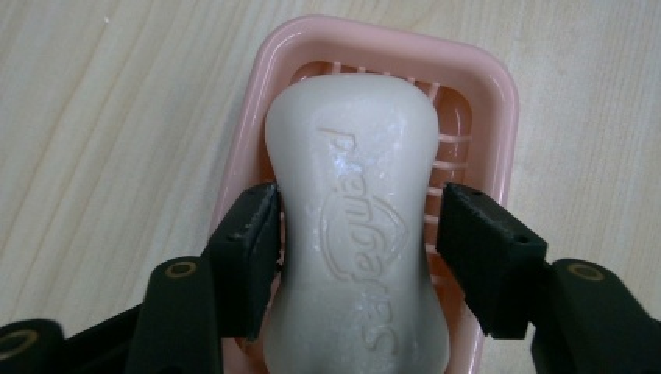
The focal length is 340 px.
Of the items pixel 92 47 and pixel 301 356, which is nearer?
pixel 301 356

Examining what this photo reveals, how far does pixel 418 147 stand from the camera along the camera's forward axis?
0.08 meters

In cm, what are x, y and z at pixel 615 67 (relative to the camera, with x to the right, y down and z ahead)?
(11.8, -5.0, 13.9)

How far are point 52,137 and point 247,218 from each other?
11.6cm

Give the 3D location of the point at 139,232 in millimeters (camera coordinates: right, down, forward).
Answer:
(-74, 18, 131)

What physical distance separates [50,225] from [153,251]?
0.04m

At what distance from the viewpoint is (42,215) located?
131 mm

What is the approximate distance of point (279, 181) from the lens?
0.272 ft

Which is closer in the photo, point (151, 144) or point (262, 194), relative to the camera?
point (262, 194)

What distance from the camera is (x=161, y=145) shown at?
0.14 meters

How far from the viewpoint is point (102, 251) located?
0.13 meters

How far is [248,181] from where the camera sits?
0.346 feet

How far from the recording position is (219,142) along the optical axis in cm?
13.5

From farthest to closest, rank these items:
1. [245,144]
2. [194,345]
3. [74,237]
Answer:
1. [74,237]
2. [245,144]
3. [194,345]

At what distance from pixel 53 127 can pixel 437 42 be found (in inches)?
5.90

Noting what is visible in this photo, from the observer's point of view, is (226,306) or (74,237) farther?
(74,237)

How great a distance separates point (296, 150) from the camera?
0.256 feet

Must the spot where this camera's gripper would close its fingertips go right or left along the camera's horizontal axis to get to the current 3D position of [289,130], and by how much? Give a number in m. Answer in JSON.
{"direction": "left", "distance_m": 0.019}

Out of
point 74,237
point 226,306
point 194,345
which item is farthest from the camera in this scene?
point 74,237

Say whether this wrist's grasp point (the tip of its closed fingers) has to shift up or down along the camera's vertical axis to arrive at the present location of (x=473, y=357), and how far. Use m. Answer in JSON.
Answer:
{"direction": "down", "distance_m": 0.041}

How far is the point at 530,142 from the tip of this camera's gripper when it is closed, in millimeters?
79

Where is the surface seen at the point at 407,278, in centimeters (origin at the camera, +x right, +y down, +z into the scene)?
(1.7, 2.0, 7.4)

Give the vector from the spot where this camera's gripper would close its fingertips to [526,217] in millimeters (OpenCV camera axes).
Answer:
(67, 4, 19)

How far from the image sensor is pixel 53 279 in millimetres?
129

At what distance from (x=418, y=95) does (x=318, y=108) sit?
0.99 inches

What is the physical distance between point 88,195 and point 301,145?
10.5 cm
